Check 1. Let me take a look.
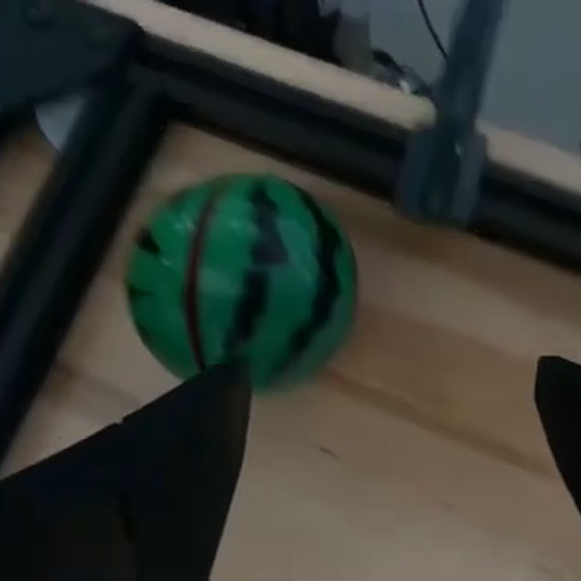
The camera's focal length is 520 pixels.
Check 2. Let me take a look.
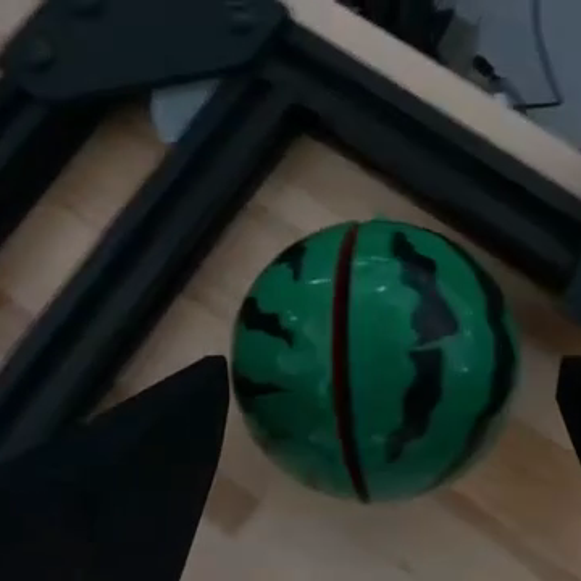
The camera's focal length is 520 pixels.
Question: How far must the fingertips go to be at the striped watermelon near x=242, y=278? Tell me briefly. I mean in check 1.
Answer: About 0.045 meters.

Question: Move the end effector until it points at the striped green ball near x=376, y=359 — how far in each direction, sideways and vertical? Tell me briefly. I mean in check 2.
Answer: It needs 0.005 meters left and 0.011 meters up.

